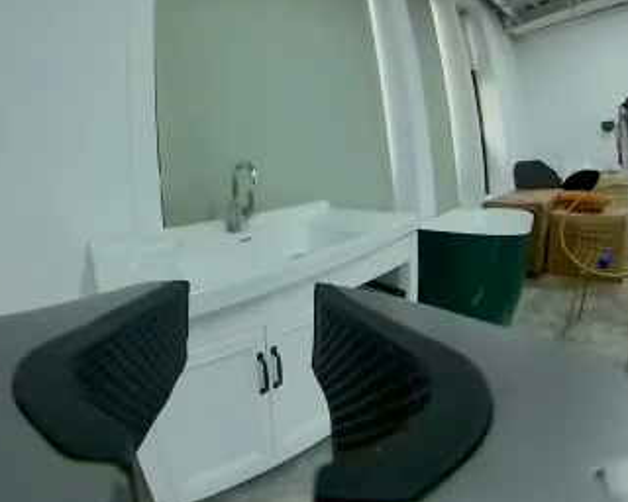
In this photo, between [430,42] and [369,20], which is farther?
[430,42]

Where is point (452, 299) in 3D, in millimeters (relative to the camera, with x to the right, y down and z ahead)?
(679, 260, 1523)

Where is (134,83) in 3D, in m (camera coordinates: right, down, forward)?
(-0.601, -0.534, 0.762)

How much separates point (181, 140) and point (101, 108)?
364mm

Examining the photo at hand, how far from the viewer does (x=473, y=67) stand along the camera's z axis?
2.64 m

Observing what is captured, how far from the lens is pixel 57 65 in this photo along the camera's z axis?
588mm

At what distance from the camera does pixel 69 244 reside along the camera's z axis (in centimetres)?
77.4

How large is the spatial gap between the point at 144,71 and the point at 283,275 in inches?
32.37

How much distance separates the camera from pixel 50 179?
68.5 centimetres

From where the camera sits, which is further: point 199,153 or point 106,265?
point 199,153

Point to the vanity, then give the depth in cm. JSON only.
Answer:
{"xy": [252, 250], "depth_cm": 107.3}

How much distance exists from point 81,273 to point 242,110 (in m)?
0.93

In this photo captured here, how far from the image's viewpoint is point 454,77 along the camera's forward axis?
7.556 ft

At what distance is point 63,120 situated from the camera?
659 millimetres

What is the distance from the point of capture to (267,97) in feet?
4.15

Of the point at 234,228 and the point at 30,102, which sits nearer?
the point at 30,102

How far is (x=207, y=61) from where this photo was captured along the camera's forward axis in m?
1.03

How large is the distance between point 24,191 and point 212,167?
28.57 inches
